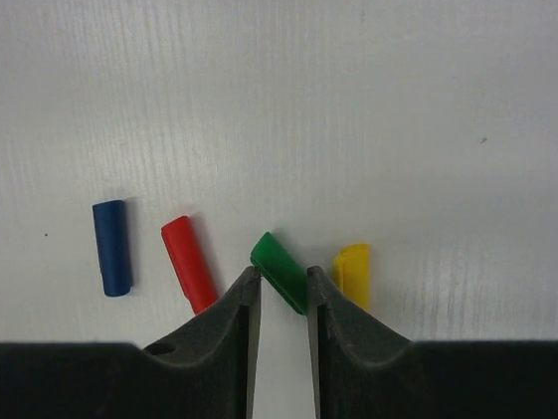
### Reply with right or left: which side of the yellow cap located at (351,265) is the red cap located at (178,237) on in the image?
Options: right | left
left

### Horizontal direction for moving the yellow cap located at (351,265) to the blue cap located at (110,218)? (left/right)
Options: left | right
left

